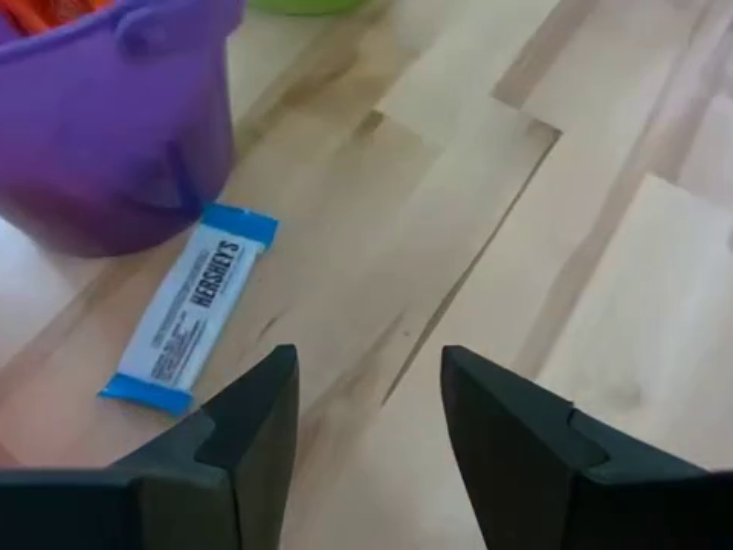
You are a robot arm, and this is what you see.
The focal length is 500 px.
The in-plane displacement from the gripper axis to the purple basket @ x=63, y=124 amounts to 84 mm left and 49 mm up.
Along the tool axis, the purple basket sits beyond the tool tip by 48 mm.
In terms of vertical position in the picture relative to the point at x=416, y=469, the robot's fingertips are further up.
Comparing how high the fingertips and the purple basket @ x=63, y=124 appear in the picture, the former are lower.
